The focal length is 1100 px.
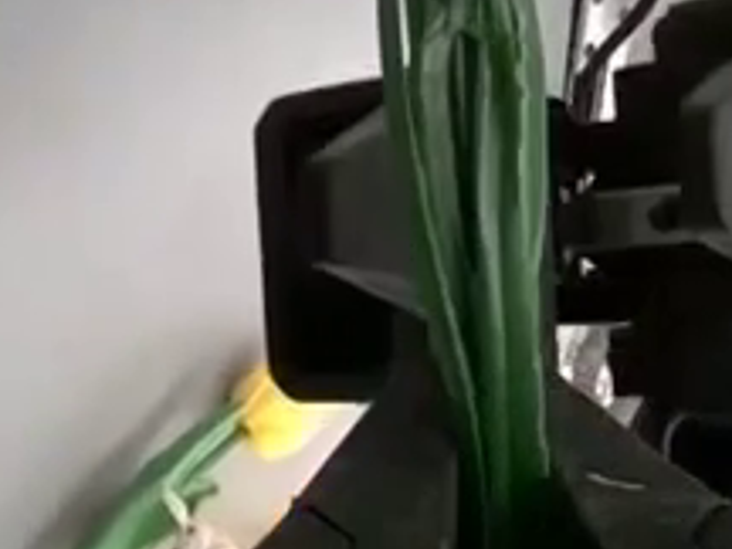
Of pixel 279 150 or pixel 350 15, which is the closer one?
pixel 279 150

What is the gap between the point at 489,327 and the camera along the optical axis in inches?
3.56

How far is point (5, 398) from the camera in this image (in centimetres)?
28.8

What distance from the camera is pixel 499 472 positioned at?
9.0cm

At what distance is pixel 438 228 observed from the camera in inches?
3.61

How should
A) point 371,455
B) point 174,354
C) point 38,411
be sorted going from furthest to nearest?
point 174,354
point 38,411
point 371,455

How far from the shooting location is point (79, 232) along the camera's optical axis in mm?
291

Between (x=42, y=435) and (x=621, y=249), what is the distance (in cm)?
19.0

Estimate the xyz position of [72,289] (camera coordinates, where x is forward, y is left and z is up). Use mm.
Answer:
(299, 79, -4)

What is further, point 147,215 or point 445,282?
point 147,215

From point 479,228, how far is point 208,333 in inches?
11.36

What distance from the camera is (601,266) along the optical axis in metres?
0.188

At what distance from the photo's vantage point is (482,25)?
0.305ft

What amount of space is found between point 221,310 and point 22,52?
145 mm

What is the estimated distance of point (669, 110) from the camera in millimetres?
186

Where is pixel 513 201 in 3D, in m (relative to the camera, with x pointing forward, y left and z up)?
(0.093, -0.012, 0.006)

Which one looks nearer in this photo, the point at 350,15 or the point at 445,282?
the point at 445,282

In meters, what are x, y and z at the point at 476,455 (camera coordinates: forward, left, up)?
(0.085, -0.008, -0.014)

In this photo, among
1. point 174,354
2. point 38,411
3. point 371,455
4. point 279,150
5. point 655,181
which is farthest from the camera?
point 174,354

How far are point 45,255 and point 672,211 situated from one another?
170 millimetres

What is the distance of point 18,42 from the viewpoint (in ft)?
0.813

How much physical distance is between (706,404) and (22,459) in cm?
19.7

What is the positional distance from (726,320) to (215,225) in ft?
0.673
